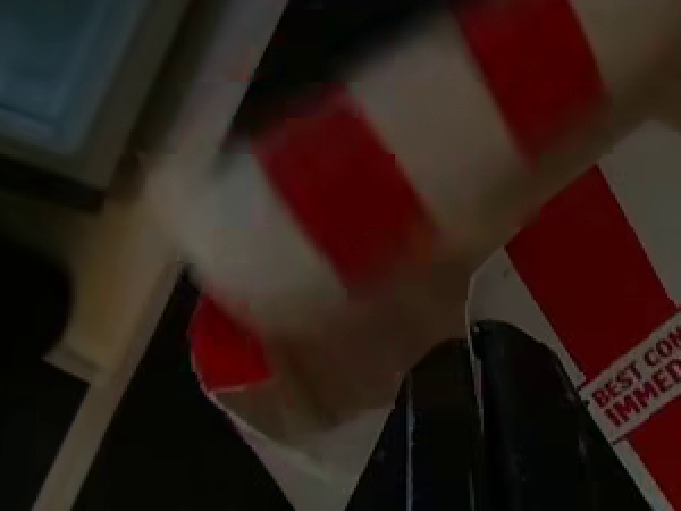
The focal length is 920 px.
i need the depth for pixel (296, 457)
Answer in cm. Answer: I'd estimate 11.7 centimeters.
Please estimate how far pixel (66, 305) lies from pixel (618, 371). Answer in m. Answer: Roughly 0.574 meters in a straight line.
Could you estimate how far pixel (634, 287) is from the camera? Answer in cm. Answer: Approximately 13.8 centimeters.
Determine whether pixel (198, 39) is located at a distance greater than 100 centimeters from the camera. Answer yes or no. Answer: No.
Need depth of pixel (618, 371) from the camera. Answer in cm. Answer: 14.2 centimeters from the camera.
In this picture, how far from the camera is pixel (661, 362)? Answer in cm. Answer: I'd say 14.4 centimeters.
